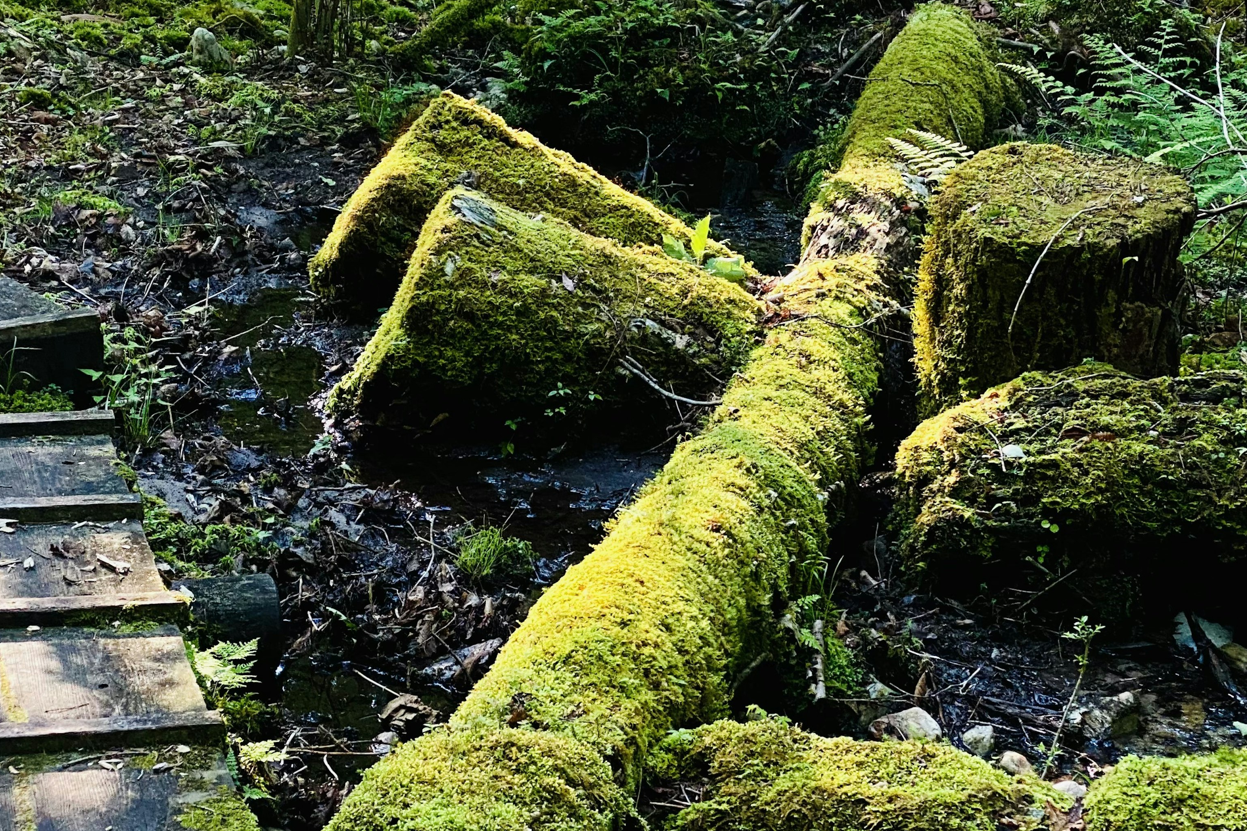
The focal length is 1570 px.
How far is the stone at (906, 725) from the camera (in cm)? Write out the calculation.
Endpoints: (870, 723), (940, 724)
True size ≈ 21.0 cm
Size in the image = sqrt((940 - 870)^2 + (724 - 723)^2) = 70 px
Depth = focal length * true size / size in the image = 1570 * 21.0 / 70 = 471.0 cm
